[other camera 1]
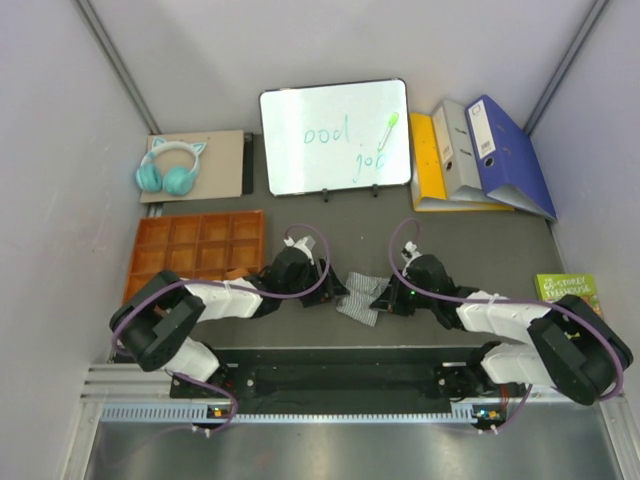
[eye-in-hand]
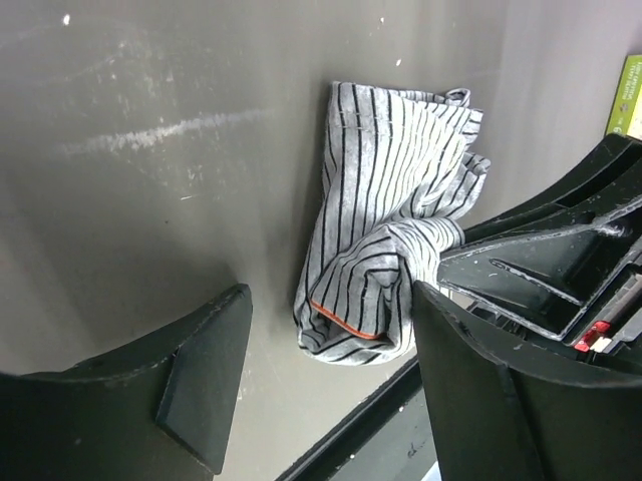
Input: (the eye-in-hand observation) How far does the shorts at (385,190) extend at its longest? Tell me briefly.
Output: Looks like 5.0 inches.
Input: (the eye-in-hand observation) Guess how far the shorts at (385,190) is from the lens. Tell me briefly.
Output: About 6.4 inches.
